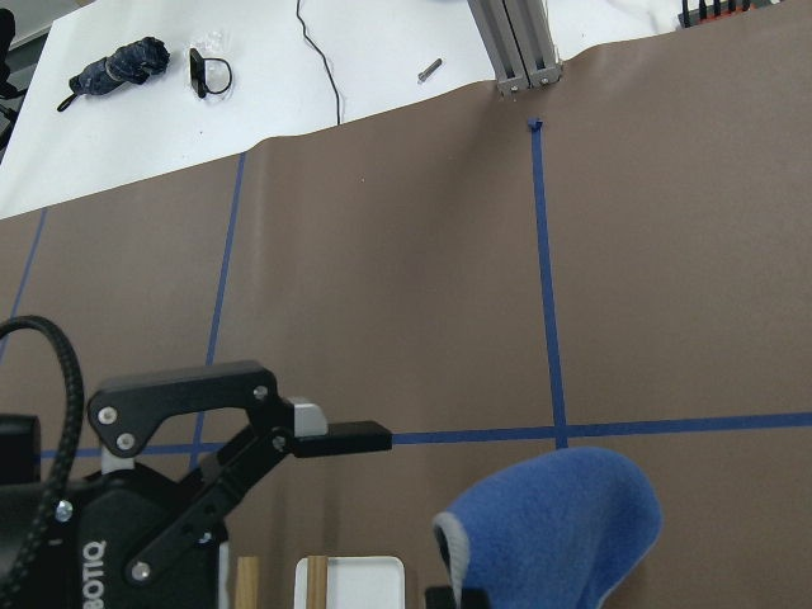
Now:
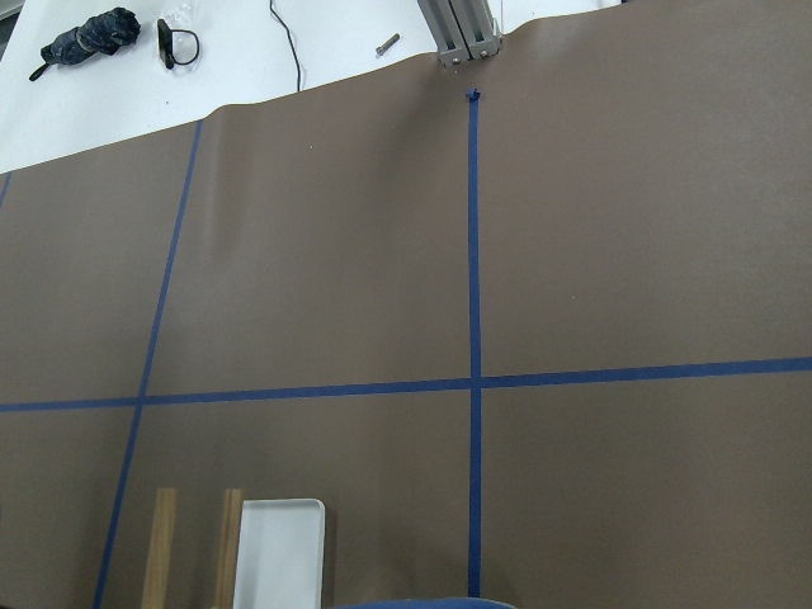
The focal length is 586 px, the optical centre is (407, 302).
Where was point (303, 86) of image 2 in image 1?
[346, 115]
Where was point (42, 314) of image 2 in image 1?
[86, 355]
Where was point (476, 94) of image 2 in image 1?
[538, 124]
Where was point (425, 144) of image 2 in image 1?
[487, 176]
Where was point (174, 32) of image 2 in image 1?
[206, 61]
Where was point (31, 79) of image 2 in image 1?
[59, 110]
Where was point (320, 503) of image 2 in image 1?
[398, 560]
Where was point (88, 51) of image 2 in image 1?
[117, 81]
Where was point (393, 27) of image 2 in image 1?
[435, 52]
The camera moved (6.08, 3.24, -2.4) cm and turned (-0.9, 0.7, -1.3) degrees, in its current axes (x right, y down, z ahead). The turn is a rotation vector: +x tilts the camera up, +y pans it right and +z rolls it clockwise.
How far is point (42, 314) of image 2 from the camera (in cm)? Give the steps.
Same point in image 1: (86, 355)
Lens distortion: small
With the camera's turn undone = (86, 355) rotated by (0.9, -0.7, 1.3) degrees = (76, 339)
Parallax in x = 76 - 42 = 34 px
Pixels from centre = 76 - 407 = -331 px
Depth = (focal length · move right - pixels from centre · move ahead) / parallax = (586 · 6.08 - (-331) · (-2.4)) / 34 = (3562.88 - 794.4) / 34 = 2768.48 / 34 = 81.4 cm
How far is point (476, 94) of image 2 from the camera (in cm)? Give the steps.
Same point in image 1: (538, 124)
Lens distortion: small
With the camera's turn undone = (538, 124) rotated by (0.9, -0.7, 1.3) degrees = (535, 117)
Parallax in x = 535 - 476 = 59 px
Pixels from centre = 535 - 407 = 128 px
Depth = (focal length · move right - pixels from centre · move ahead) / parallax = (586 · 6.08 - 128 · (-2.4)) / 59 = (3562.88 - (-307.2)) / 59 = 3870.08 / 59 = 65.6 cm
